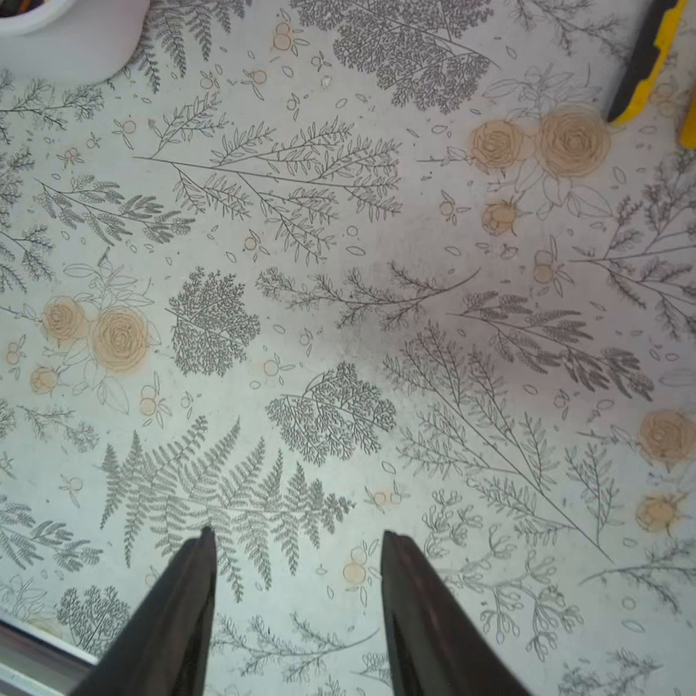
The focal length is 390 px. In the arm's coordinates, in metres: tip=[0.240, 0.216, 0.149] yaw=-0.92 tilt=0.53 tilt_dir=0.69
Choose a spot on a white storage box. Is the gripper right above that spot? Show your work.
White storage box: at (67, 42)
Spot straight below the gripper: (300, 448)
Error right in the image ≈ -0.133 m
Error up in the image ≈ 0.215 m
Image right, in the arm's axes = (cos(yaw), sin(yaw)) = (cos(-0.92), sin(-0.92)) = (0.606, -0.796)
Image up, in the arm's axes = (-sin(yaw), cos(yaw)) = (0.796, 0.606)
Move = error right × image right + error up × image up = -0.133 × (0.606, -0.796) + 0.215 × (0.796, 0.606) = (0.091, 0.236) m
Goal = tip + move = (0.240, 0.216) + (0.091, 0.236) = (0.331, 0.452) m
Length of the move = √(0.091² + 0.236²) = 0.253 m
Lined up (within 0.02 m)? 0.253 ≥ 0.02, so no
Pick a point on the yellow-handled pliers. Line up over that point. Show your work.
Yellow-handled pliers: at (628, 100)
Spot straight below the gripper: (300, 448)
Error right in the image ≈ 0.183 m
Error up in the image ≈ 0.186 m
Image right, in the arm's axes = (cos(yaw), sin(yaw)) = (cos(-0.92), sin(-0.92)) = (0.606, -0.796)
Image up, in the arm's axes = (-sin(yaw), cos(yaw)) = (0.796, 0.606)
Move = error right × image right + error up × image up = 0.183 × (0.606, -0.796) + 0.186 × (0.796, 0.606) = (0.259, -0.033) m
Goal = tip + move = (0.240, 0.216) + (0.259, -0.033) = (0.499, 0.183) m
Length of the move = √(0.259² + (-0.033)²) = 0.261 m
Lined up already (within 0.02 m)? 0.261 ≥ 0.02, so no
